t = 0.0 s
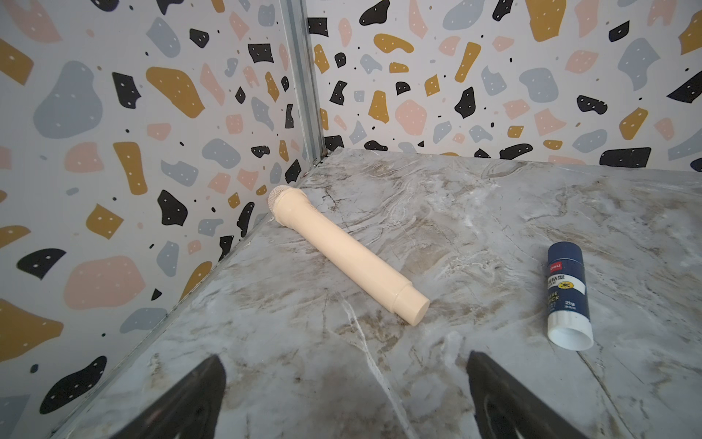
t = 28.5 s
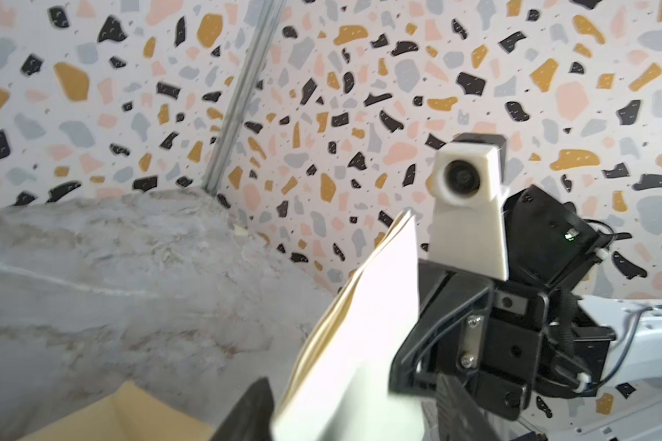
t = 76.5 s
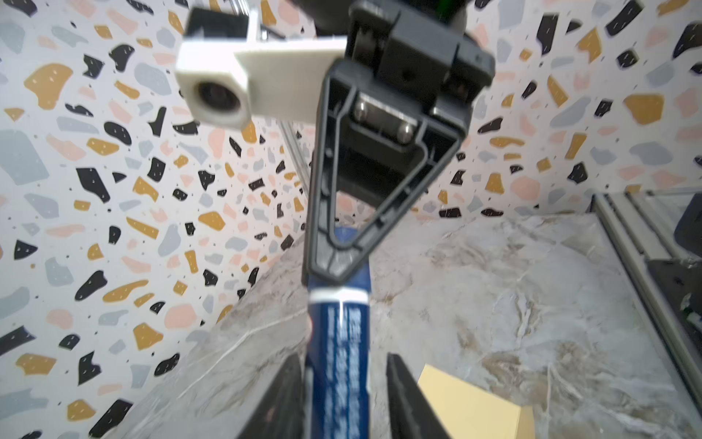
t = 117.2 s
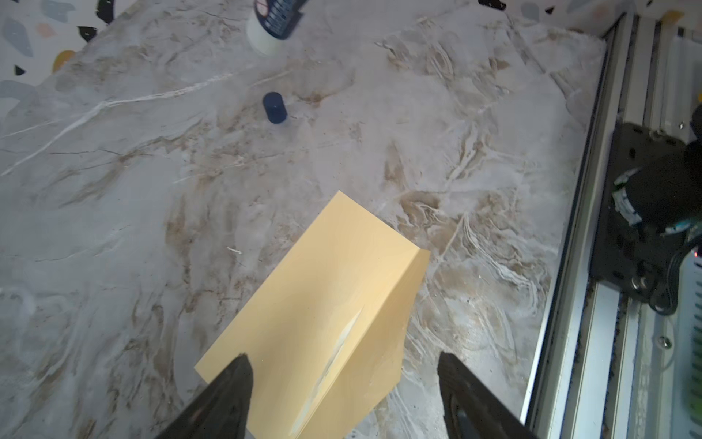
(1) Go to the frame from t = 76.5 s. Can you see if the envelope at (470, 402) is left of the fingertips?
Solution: No.
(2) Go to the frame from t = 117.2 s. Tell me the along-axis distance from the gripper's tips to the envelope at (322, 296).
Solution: Around 132 millimeters.
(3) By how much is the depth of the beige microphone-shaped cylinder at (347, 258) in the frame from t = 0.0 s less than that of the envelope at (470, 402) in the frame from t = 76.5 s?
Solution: 49 millimeters.
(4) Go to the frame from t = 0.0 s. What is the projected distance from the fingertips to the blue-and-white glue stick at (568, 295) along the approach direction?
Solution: Around 89 millimeters.
